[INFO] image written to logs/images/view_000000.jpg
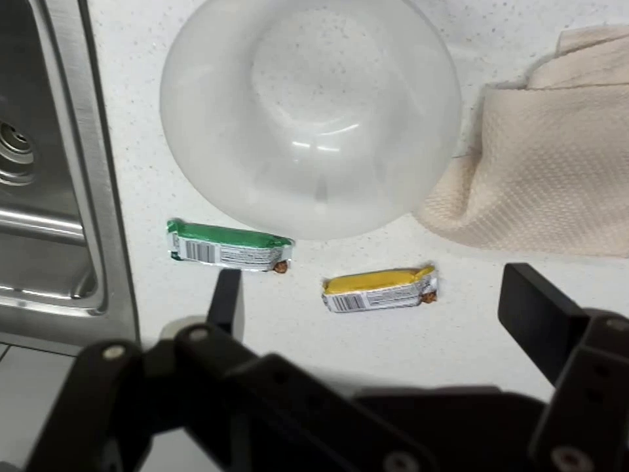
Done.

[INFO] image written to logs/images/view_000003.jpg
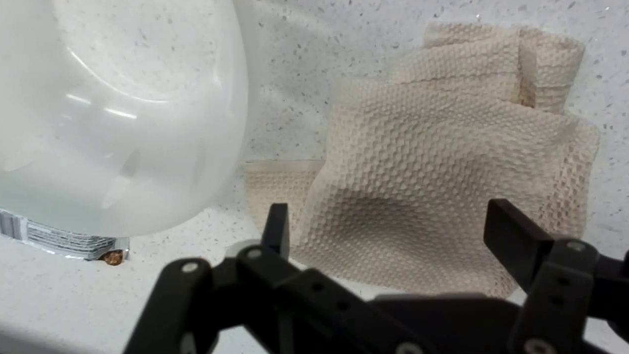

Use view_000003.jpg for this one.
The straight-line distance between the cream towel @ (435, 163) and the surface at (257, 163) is 13.1 cm.
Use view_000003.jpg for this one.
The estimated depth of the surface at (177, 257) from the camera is 33.9 cm.
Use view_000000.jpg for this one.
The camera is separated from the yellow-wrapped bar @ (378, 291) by 50.6 cm.
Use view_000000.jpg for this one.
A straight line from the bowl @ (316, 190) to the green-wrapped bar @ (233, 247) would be 12.3 cm long.
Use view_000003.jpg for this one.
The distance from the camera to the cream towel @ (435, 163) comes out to 18.9 cm.
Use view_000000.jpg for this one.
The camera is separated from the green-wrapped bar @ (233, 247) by 49.5 cm.
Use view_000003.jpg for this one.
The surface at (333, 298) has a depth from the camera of 8.8 cm.
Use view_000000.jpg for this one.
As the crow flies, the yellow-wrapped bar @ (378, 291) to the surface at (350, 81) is 22.2 cm.
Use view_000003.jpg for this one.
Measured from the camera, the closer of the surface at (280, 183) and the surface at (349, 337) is the surface at (349, 337).
